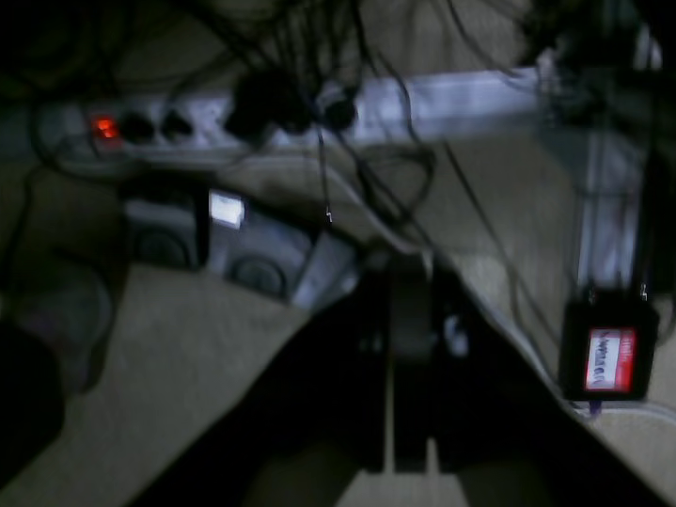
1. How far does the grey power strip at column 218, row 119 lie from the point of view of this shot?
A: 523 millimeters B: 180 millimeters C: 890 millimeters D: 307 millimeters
A
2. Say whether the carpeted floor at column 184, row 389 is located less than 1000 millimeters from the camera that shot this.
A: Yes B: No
A
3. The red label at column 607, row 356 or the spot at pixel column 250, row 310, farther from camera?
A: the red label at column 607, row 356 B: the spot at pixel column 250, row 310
B
